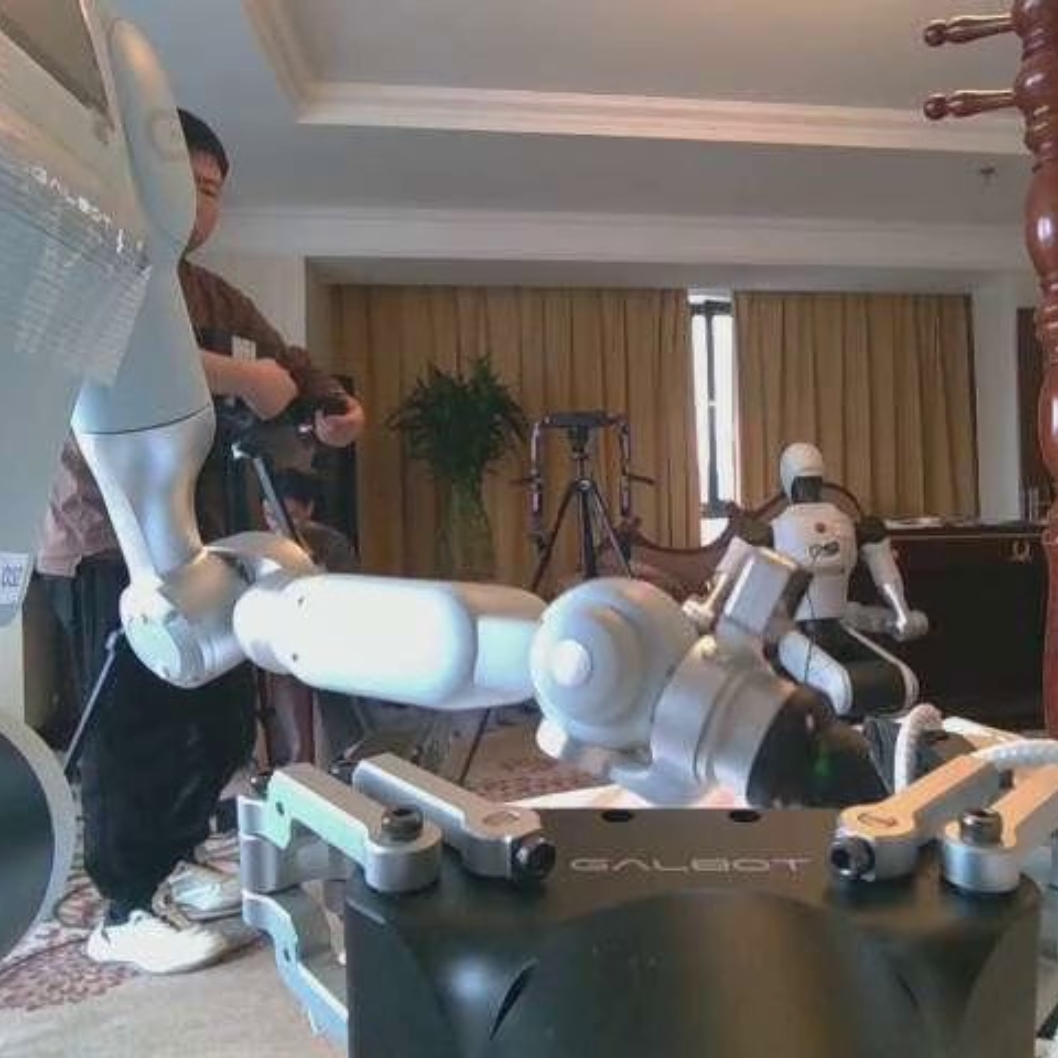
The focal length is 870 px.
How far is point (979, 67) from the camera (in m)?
3.431
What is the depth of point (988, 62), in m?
3.391
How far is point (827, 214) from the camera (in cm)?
467.9
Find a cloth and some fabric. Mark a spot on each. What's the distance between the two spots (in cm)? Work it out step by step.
Cloth: at (166, 748), depth ≈ 172.2 cm
Fabric: at (860, 375), depth ≈ 544.9 cm
Gap in the image plane ≈ 283.0 cm
Depth gap = 544.9 − 172.2 = 372.7 cm
Distance = √(gap in the image plane² + depth gap²) = √(283.0² + 372.7²) = 468.0 cm
